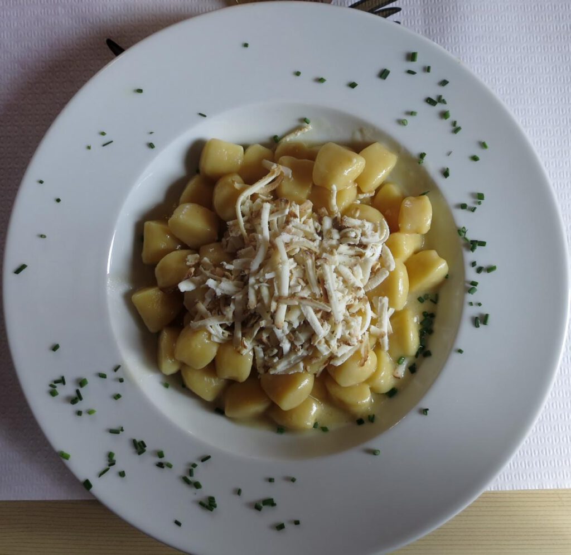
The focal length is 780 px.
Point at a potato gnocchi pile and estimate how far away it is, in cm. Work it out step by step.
Pixel: (290, 280)
Edge pixels: (160, 367), (425, 196)
Apparent size = √((425 − 160)² + (367 − 196)²) = 315 px
True size ≈ 16.0 cm
Distance = focal length × true size / apparent size = 780 × 16.0 / 315 = 39.6 cm
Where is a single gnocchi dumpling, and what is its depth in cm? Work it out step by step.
Pixel: (287, 388)
Edge pixels: (262, 388), (311, 388)
Apparent size = 311 − 262 = 49 px
True size ≈ 2.5 cm
Distance = focal length × true size / apparent size = 780 × 2.5 / 49 = 39.8 cm
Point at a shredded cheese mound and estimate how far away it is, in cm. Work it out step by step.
Pixel: (293, 284)
Edge pixels: (187, 263), (386, 299)
Apparent size = √((386 − 187)² + (299 − 263)²) = 202 px
True size ≈ 10.1 cm
Distance = focal length × true size / apparent size = 780 × 10.1 / 202 = 39.0 cm
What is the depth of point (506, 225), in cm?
38.8
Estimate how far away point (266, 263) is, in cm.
38.5
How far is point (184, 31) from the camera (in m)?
0.38
